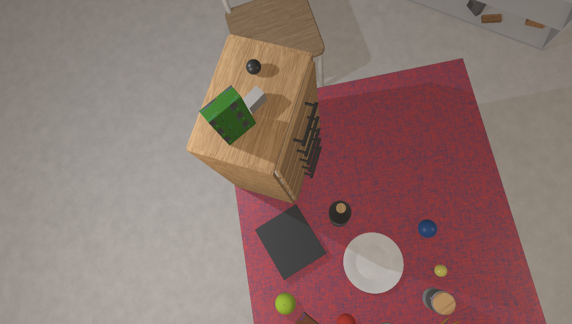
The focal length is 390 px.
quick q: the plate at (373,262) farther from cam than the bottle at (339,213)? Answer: yes
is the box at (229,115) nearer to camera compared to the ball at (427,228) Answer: yes
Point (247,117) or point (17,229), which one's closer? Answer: Pretty sure it's point (247,117).
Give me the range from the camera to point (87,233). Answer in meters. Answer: Its depth is about 2.33 m.
